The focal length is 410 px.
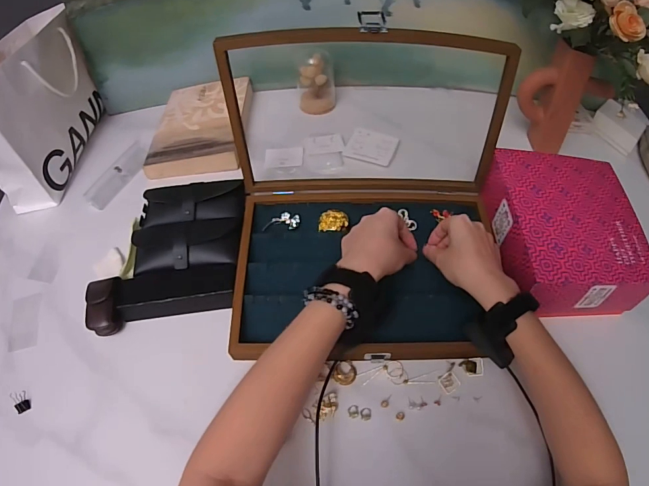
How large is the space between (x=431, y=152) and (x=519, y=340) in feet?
1.311

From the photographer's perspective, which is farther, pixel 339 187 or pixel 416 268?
pixel 339 187

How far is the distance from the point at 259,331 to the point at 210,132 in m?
0.392

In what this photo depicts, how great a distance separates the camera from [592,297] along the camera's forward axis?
441 mm

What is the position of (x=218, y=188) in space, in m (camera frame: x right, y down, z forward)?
(-0.155, -0.085, 0.585)

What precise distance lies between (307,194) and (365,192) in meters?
0.086

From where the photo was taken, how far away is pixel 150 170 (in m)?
0.676

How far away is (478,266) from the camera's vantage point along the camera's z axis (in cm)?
42.6

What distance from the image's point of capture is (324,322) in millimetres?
368

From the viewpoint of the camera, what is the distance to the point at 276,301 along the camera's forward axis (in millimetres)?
513

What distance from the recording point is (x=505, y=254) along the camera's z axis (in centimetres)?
49.7

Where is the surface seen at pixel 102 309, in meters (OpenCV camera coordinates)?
(-0.304, 0.081, 0.491)

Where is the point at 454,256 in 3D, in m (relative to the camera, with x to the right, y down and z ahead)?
(0.151, 0.012, 0.456)

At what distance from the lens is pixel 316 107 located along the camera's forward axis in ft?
2.497

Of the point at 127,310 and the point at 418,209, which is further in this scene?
the point at 418,209

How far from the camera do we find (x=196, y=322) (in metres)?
0.538

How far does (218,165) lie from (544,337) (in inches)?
21.47

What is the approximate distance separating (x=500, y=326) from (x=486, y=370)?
0.325 feet

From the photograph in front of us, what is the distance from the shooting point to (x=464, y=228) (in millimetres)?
459

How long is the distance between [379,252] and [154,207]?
15.25 inches
